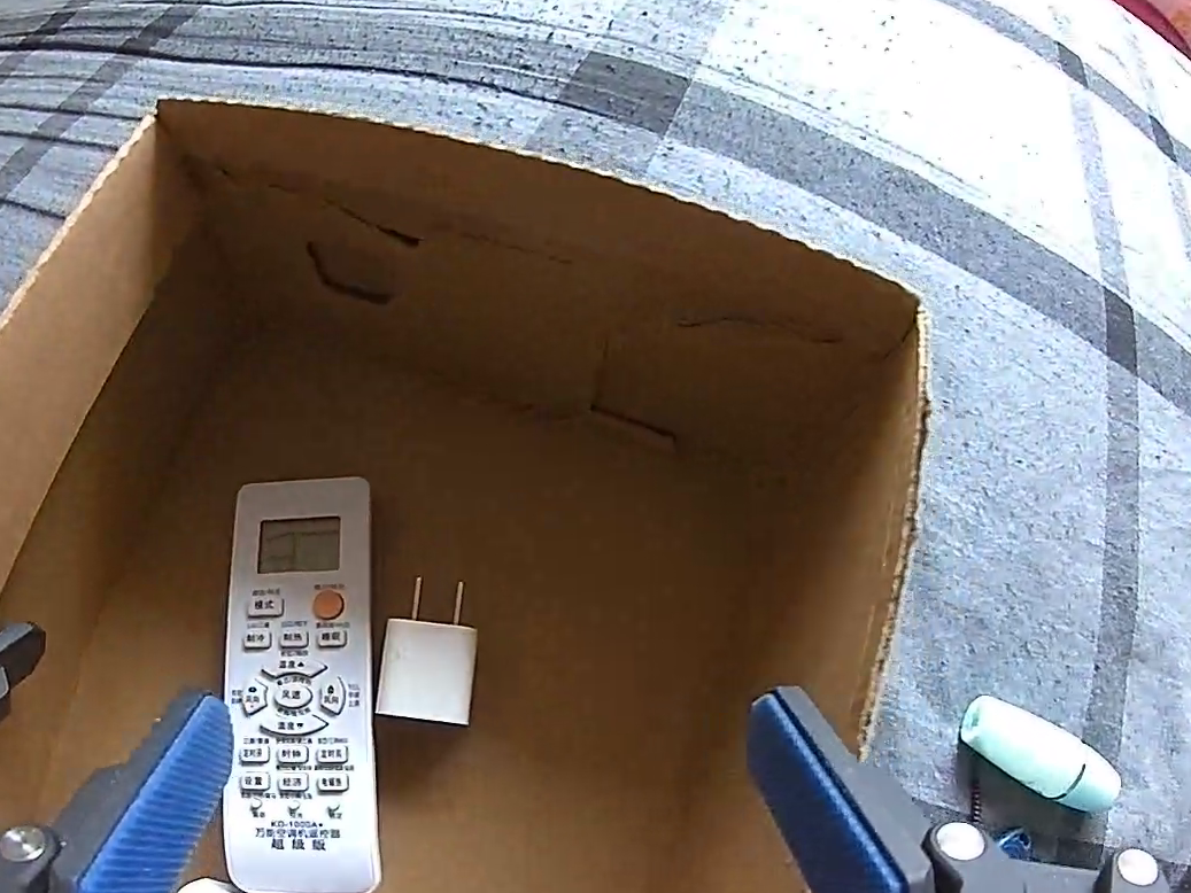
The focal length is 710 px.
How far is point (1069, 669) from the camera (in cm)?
21.6
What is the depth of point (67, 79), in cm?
33.2
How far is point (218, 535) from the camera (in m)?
0.236
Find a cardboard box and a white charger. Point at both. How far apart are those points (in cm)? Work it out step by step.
Cardboard box: pixel (637, 414), depth ~ 23.4 cm
White charger: pixel (427, 658), depth ~ 20.0 cm
Gap in the image plane ~ 10.0 cm
Depth gap = 23.4 - 20.0 = 3.4 cm
Total distance = sqrt(gap in the image plane**2 + depth gap**2) = sqrt(10.0**2 + 3.4**2) = 10.6 cm
